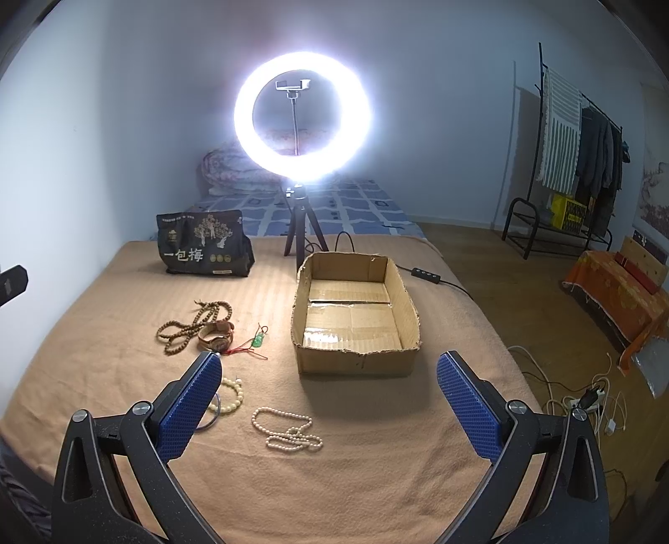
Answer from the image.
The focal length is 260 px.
The depth gap between the tan blanket at (x=376, y=481) and the farther empty cardboard box at (x=356, y=360) is 9 cm.
The actual distance between the tan blanket at (x=376, y=481) and the empty cardboard box at (x=356, y=360) is close to 15 cm.
Judging by eye, the surface at (x=522, y=267) is 133 cm from the camera.
Of the surface at (x=308, y=277) and the surface at (x=452, y=360), the one sitting further away is the surface at (x=308, y=277).
The surface at (x=258, y=458) and the surface at (x=452, y=360) sit about 26 cm from each other.
